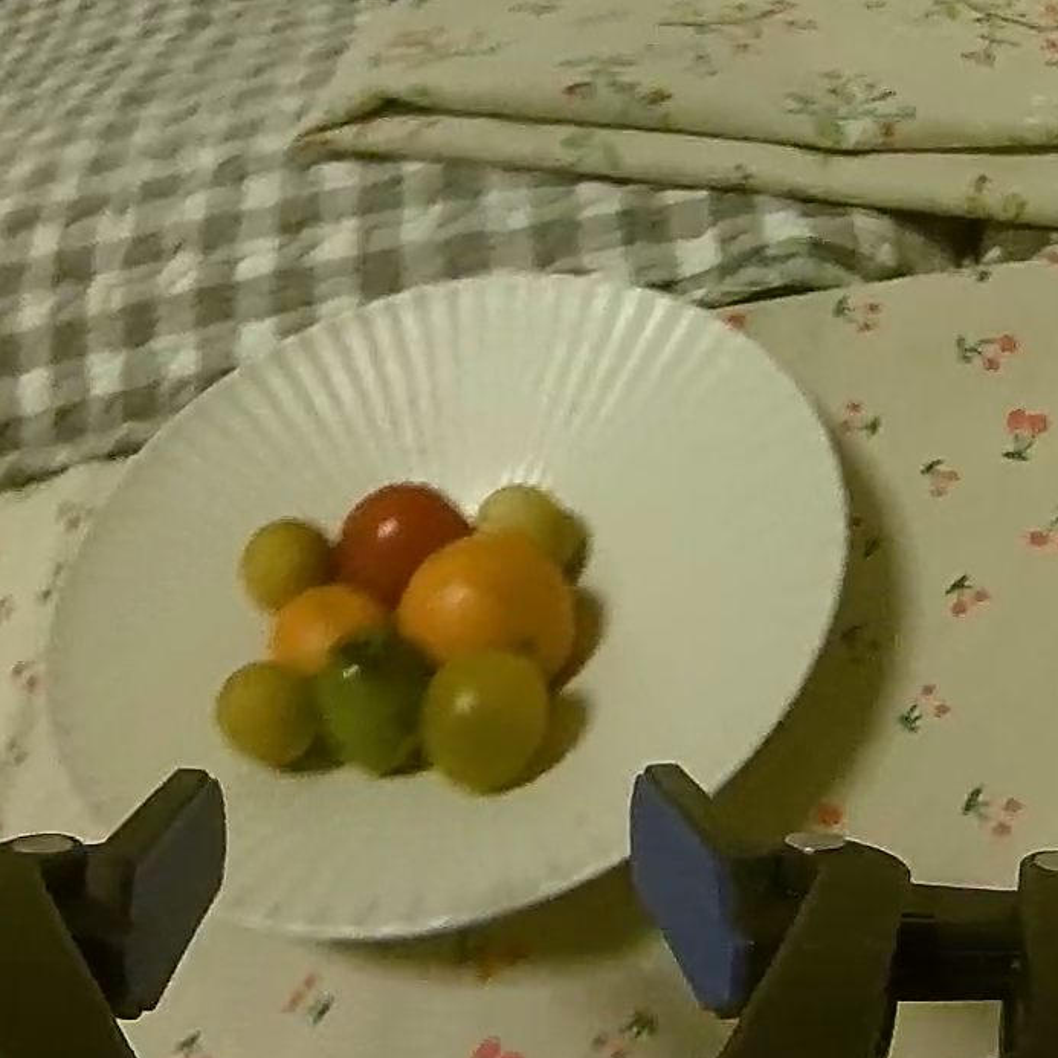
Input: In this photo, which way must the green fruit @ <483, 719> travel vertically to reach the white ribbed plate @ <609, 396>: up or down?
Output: Up.
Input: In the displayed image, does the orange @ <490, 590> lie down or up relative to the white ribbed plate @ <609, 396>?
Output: Down.
